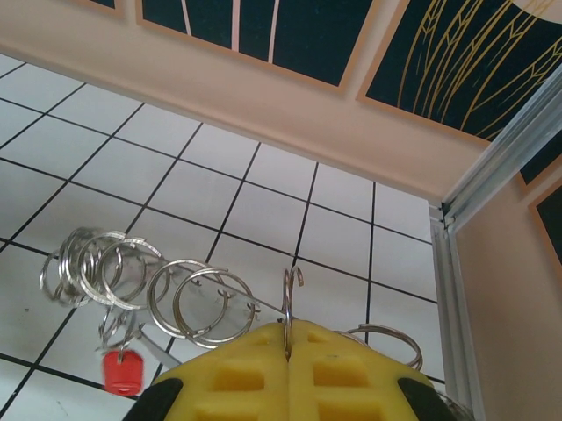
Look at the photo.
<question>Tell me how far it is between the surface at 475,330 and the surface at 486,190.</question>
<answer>22.7 cm or so.</answer>
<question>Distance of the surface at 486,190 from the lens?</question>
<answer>Roughly 54.8 cm.</answer>
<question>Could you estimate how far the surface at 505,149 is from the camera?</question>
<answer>The depth is 51.3 cm.</answer>
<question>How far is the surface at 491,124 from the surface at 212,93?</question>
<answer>It's about 43.7 cm.</answer>
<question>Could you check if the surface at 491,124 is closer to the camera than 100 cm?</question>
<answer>Yes.</answer>
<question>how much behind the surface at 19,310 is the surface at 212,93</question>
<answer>I'd say 25.1 cm.</answer>
